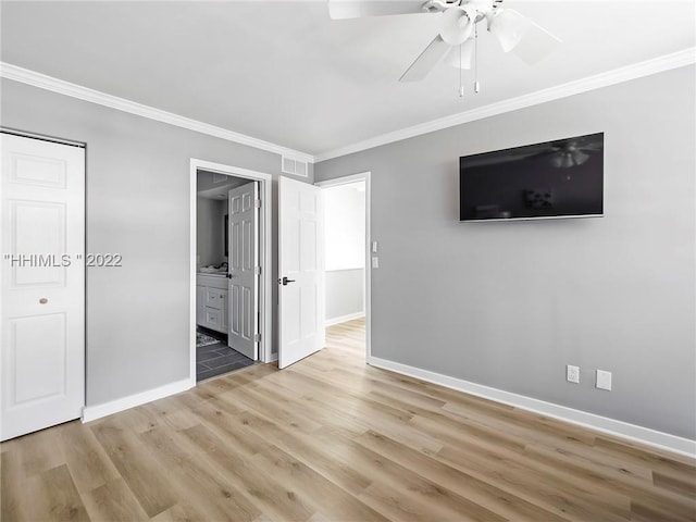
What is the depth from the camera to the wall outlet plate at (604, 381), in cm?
239.8
